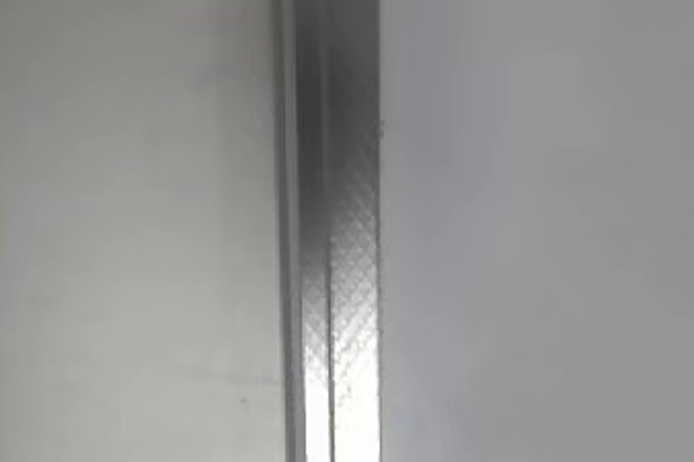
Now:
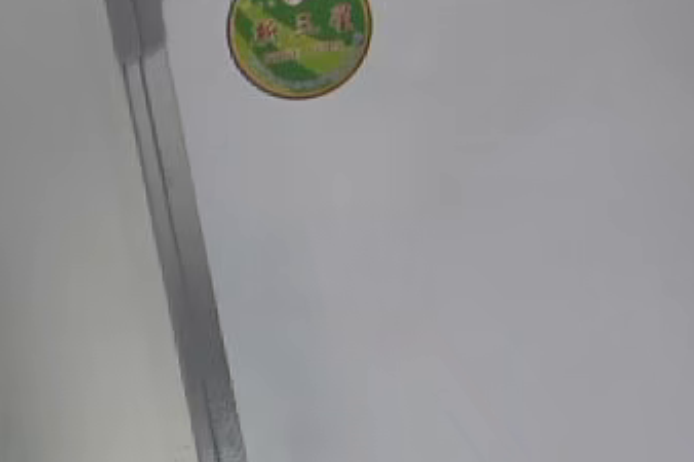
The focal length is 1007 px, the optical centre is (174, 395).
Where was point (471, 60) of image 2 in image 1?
out of view
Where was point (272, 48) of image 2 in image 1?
out of view
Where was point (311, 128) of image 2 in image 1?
out of view
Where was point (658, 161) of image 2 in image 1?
out of view
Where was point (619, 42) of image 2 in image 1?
out of view
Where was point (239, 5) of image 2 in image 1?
out of view
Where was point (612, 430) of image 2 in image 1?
out of view
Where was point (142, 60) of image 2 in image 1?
out of view
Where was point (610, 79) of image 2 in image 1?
out of view
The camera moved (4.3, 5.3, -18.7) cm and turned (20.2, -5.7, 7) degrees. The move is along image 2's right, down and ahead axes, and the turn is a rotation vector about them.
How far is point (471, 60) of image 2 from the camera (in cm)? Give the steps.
Same point in image 1: out of view, so can't triangulate
Depth by eye ≈ 38.6 cm
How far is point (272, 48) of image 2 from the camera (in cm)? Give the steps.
Same point in image 1: out of view, so can't triangulate
Depth by eye ≈ 39.0 cm
